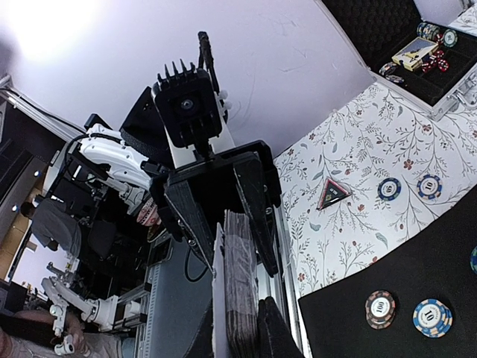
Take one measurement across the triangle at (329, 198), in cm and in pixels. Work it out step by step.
Real size ≈ 5.2 cm
Edge pixels: (322, 209), (339, 185)
Size in the image = √((339 − 322)² + (209 − 185)²) = 29 px
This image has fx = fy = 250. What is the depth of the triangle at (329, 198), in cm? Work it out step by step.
Depth = focal length × real size / size in the image = 250 × 5.2 / 29 = 44.8 cm
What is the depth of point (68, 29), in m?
0.421
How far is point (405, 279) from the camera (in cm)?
25.8
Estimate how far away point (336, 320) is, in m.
0.297
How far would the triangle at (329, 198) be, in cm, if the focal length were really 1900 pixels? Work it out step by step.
Depth = focal length × real size / size in the image = 1900 × 5.2 / 29 = 340.7 cm
